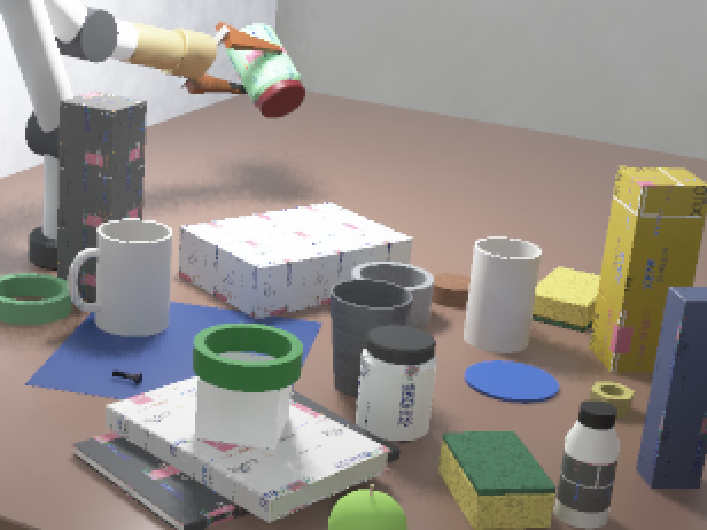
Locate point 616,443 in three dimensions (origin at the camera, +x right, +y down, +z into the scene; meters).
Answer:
(0.215, 0.147, 1.140)

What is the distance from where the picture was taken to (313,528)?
3.637ft

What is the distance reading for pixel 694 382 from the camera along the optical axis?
3.942ft

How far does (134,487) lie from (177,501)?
0.042 meters

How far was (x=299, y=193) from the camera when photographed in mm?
2005

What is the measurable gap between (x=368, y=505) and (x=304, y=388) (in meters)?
0.332

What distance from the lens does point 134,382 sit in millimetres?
1340

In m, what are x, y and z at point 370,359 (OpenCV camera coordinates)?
(0.015, 0.086, 1.252)

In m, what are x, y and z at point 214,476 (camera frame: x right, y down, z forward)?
(-0.115, 0.175, 1.126)

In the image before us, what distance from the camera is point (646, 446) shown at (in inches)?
48.94

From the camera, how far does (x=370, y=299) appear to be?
1388mm

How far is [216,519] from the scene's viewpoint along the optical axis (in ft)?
3.597

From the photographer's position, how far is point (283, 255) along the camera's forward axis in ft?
5.076

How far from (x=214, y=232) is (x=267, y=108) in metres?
0.305

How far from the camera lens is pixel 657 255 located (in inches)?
56.50
